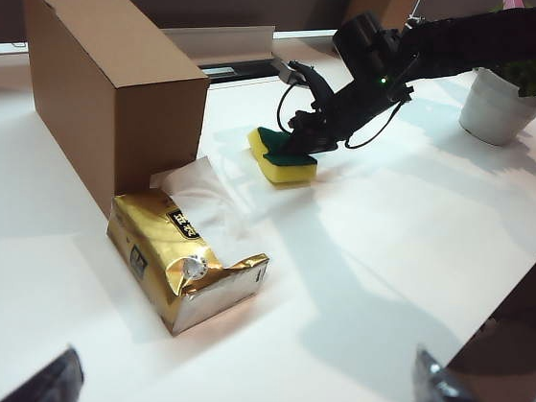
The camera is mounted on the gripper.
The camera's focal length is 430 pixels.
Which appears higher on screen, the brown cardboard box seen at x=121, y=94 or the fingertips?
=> The brown cardboard box seen at x=121, y=94
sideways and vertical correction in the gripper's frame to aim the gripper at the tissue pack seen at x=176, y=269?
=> Left 91 mm and down 165 mm
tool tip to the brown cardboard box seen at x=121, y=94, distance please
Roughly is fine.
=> 318 mm
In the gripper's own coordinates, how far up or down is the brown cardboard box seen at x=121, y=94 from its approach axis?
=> Down 26 mm
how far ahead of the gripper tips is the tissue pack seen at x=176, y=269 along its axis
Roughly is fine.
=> 235 mm
